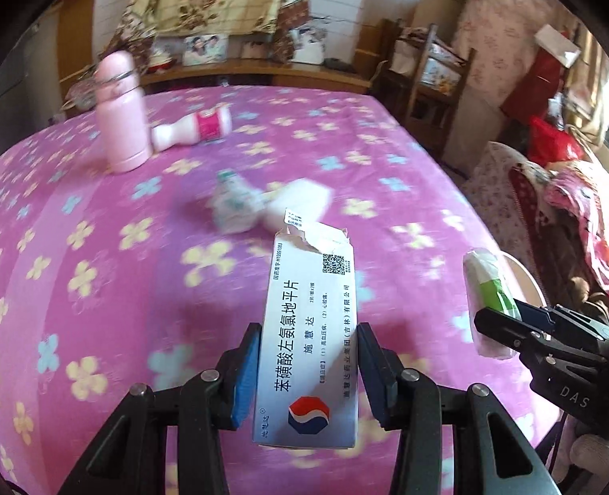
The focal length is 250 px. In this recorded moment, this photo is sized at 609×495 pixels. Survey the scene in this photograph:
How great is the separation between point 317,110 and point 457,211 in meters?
0.355

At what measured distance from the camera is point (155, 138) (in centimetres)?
27.5

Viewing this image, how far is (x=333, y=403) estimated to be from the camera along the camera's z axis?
0.090m

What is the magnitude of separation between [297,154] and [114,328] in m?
0.302

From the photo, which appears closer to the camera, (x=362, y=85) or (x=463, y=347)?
(x=463, y=347)

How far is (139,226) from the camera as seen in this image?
20.9 cm

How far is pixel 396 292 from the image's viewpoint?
0.208 metres

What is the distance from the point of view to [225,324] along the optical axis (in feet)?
0.542

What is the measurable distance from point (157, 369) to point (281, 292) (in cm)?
11.1

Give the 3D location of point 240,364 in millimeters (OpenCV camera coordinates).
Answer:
(-24, 44, 83)

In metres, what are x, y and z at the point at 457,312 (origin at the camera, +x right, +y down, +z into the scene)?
(0.152, 0.061, 0.204)

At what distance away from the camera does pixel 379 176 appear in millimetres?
333

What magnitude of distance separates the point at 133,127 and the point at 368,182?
32.2 centimetres

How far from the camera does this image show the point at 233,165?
0.958ft

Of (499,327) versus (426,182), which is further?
(426,182)

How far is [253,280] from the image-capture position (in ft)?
0.634

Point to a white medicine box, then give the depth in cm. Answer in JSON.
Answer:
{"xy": [311, 296], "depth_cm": 12.0}

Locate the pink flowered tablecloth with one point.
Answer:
(87, 232)

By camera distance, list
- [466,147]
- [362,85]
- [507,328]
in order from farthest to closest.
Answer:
[466,147] > [362,85] > [507,328]
